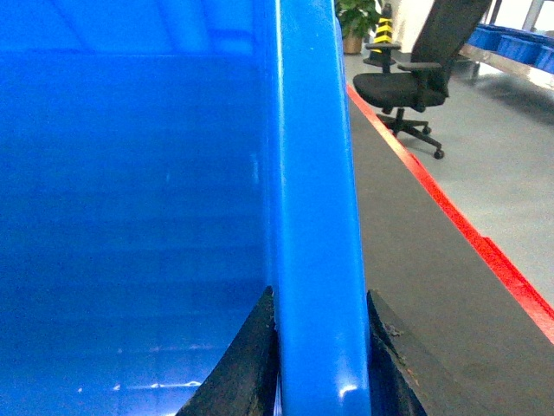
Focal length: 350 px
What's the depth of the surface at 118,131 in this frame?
About 24.4 centimetres.

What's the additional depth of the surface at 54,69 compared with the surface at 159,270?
About 3.3 centimetres.

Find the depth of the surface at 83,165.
About 23.6 centimetres.

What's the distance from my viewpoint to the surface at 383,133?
About 84.6 centimetres.

